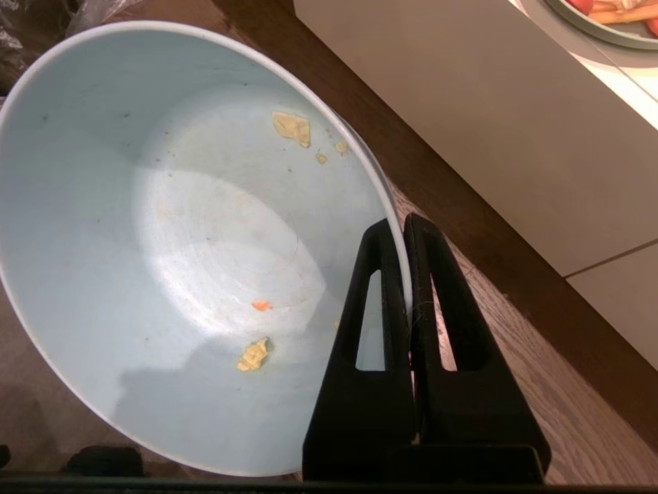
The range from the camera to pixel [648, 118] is 32.4 centimeters.
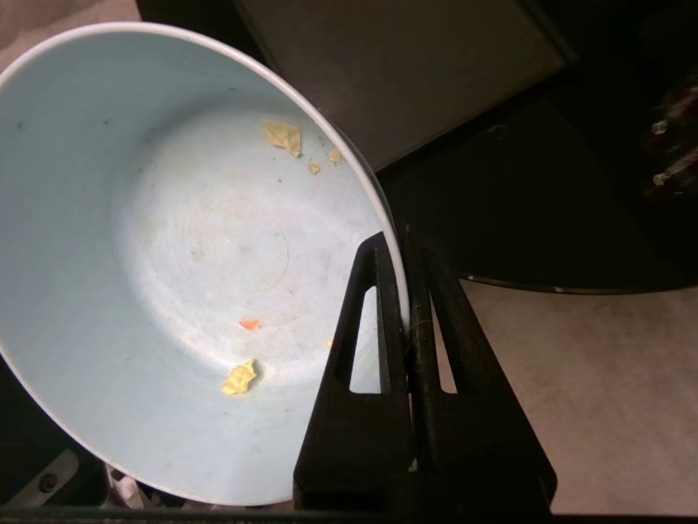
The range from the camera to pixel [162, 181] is 17.1 centimeters.
